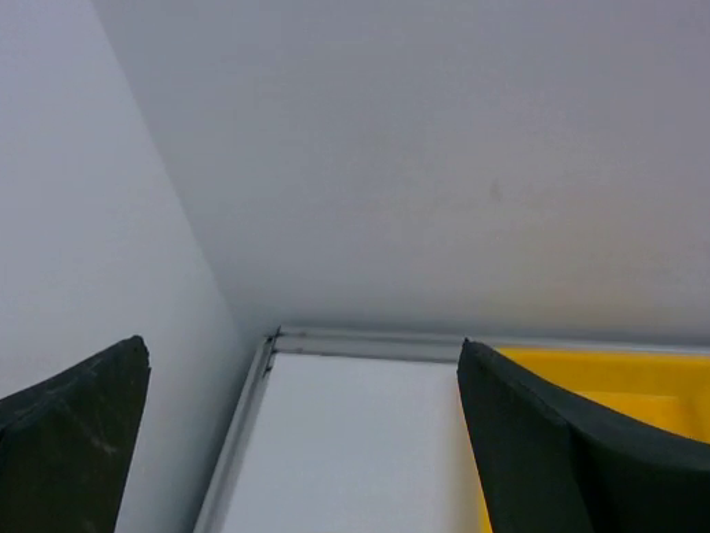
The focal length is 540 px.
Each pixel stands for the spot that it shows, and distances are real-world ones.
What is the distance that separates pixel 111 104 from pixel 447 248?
395mm

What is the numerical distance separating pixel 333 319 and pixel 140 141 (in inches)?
13.61

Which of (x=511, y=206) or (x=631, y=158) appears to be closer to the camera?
(x=631, y=158)

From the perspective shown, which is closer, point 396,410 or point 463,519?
point 463,519

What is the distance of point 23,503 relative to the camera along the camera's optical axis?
8.3 centimetres

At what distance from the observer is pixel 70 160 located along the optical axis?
18.69 inches

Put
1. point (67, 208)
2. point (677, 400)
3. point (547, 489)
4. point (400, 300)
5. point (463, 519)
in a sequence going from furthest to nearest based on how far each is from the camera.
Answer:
point (400, 300) > point (677, 400) > point (463, 519) > point (67, 208) > point (547, 489)

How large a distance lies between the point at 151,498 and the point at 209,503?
0.077 metres

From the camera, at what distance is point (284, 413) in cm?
62.8

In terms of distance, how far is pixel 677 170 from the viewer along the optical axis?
530 millimetres

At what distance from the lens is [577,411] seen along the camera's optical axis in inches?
3.67

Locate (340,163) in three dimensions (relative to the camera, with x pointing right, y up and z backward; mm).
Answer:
(-16, 111, -585)

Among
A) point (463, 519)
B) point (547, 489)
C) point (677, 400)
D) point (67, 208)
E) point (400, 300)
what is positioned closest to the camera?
point (547, 489)

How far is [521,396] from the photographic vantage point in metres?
0.102

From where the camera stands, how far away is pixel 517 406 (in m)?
0.105

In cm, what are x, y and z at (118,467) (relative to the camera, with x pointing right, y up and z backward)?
(-5.6, -4.8, -12.2)

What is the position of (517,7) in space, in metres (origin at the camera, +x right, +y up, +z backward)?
(0.134, 0.214, -0.456)

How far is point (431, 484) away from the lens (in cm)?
54.9

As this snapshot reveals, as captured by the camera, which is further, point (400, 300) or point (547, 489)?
point (400, 300)

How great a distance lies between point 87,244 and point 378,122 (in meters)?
0.307

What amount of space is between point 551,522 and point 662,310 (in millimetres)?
648

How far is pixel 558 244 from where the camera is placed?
61.1cm

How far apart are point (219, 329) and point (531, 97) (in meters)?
0.497
